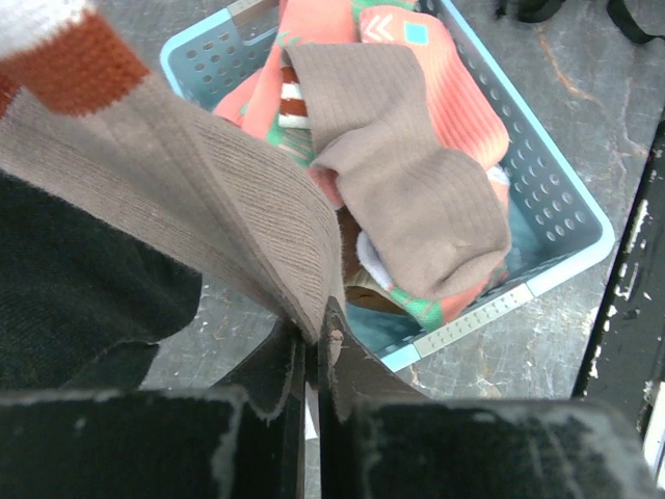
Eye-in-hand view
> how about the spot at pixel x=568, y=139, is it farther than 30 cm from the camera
yes
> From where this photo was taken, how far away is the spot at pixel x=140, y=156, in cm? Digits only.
7.6
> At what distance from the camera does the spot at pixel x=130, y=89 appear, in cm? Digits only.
6.9
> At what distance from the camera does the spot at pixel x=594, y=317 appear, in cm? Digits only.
34.9
